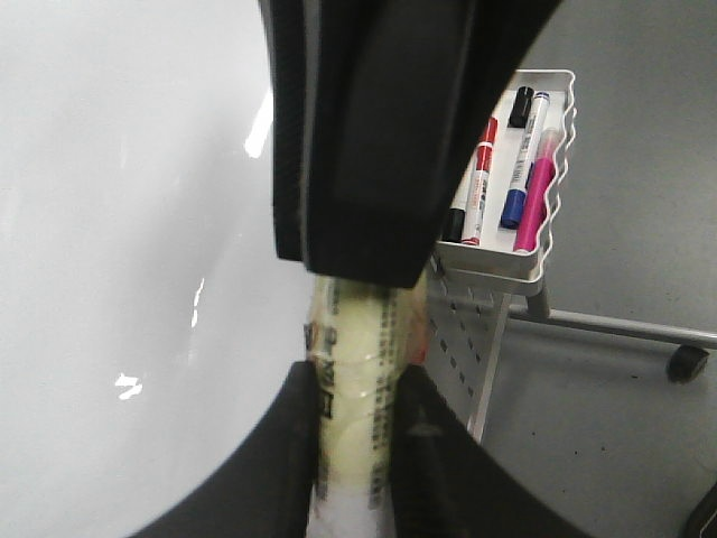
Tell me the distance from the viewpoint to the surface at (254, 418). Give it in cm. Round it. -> 23 cm.
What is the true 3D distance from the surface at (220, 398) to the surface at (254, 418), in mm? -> 17 mm.
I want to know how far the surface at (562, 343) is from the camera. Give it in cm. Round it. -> 107 cm.
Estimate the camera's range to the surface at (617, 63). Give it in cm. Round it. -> 135 cm.
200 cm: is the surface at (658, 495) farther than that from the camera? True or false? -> False.
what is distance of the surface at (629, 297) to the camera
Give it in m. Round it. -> 1.06 m.
